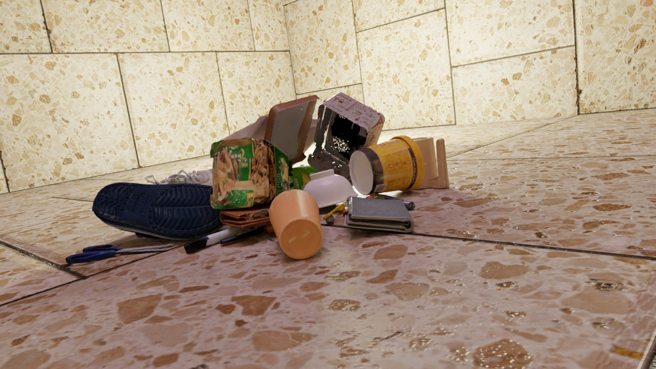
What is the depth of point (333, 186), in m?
0.90
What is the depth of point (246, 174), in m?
0.77
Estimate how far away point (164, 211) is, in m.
0.81
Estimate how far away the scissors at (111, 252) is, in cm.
78.0
